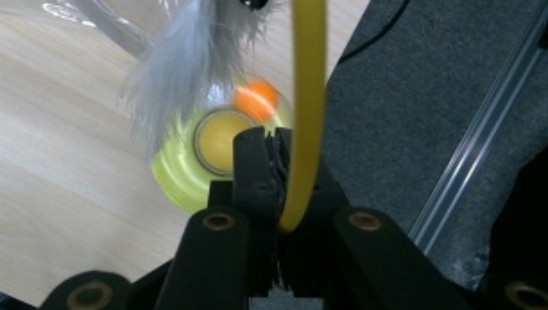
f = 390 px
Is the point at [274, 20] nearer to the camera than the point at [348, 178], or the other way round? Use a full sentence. The nearer to the camera, of the point at [348, 178] and the point at [274, 20], is the point at [274, 20].
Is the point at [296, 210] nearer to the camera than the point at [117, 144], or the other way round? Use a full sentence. The nearer to the camera, of the point at [117, 144] and the point at [296, 210], is the point at [296, 210].
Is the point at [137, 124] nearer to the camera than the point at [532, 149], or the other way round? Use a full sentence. The nearer to the camera, of the point at [532, 149] and the point at [137, 124], is the point at [137, 124].
